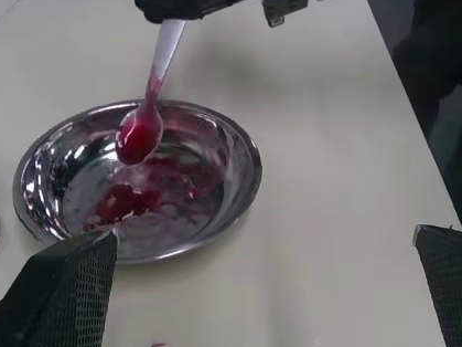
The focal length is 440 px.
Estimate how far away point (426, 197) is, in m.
0.27
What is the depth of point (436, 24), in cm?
91.6
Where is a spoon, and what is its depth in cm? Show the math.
Pixel: (157, 86)
Endpoints: (127, 163), (186, 21)
Apparent size = sqrt((186 - 127)**2 + (163 - 21)**2) = 154 px
True size ~ 9.6 cm
Depth = focal length * true size / apparent size = 440 * 9.6 / 154 = 27.4 cm
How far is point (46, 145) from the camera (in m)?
0.25
